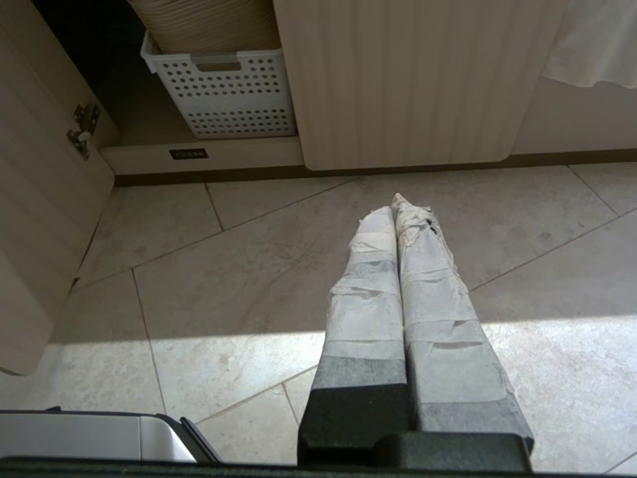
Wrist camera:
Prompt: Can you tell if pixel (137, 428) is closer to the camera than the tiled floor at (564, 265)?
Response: Yes

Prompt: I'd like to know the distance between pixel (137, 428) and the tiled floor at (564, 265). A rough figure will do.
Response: About 0.73m

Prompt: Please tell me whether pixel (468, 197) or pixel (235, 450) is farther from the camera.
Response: Pixel (468, 197)

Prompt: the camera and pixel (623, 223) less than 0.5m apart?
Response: No

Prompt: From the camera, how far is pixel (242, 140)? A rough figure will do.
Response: About 0.87m

